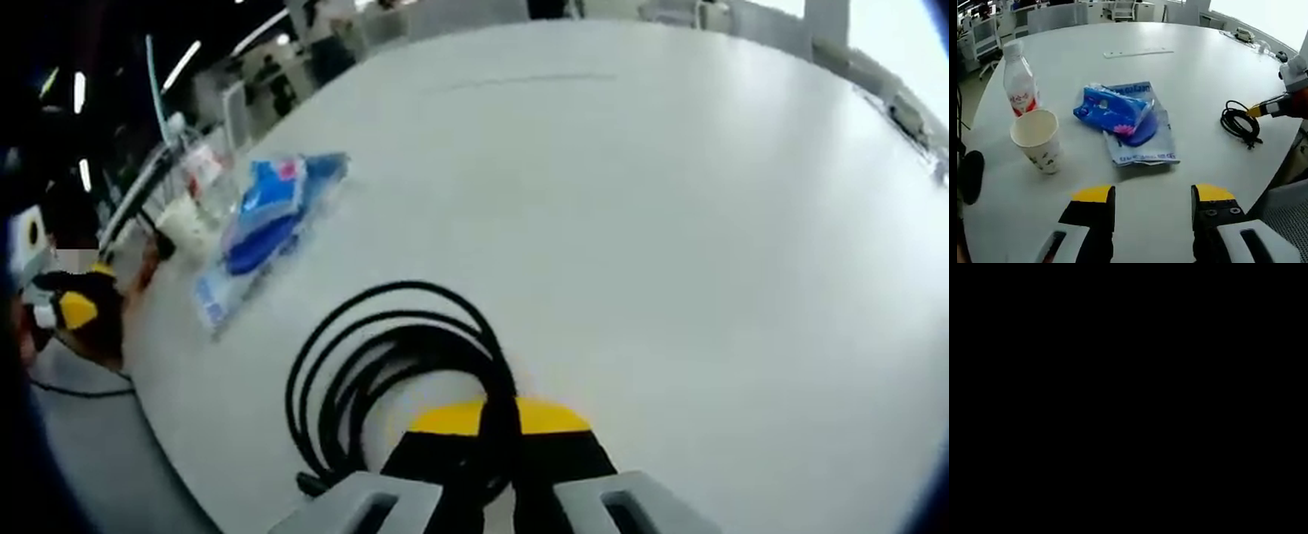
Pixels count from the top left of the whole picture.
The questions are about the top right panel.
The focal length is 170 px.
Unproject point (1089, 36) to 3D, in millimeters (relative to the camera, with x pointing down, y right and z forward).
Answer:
(-449, -224, 690)

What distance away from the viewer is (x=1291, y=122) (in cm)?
35.7

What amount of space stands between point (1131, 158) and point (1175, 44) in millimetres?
674

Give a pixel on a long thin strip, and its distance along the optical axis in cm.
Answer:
(1138,53), 56.4 cm

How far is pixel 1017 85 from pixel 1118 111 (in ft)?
0.595

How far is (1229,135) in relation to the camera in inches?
12.22

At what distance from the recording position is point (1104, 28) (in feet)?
2.690

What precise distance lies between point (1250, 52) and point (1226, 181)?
117.3cm

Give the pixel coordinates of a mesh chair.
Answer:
(1306, 214)

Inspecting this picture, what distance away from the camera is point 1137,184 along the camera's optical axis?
9.25 inches

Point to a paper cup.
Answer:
(1038, 140)

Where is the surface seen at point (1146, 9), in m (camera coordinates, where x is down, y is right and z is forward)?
(-2.507, 0.202, 2.762)

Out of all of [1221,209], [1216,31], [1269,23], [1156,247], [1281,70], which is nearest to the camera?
[1221,209]

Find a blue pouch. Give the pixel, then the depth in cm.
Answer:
(1113, 108), 30.1 cm

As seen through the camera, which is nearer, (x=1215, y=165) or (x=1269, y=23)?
(x=1215, y=165)

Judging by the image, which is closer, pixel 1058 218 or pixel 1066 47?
pixel 1058 218

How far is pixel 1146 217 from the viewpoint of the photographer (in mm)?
201

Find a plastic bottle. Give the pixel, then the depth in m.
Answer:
(1020,90), 0.192 m

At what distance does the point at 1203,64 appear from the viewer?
560mm

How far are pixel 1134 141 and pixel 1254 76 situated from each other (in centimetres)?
67.3

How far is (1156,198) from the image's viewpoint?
0.726 ft

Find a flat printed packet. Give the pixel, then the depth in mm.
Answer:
[1159, 148], 284 mm

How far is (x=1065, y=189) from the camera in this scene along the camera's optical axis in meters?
0.219
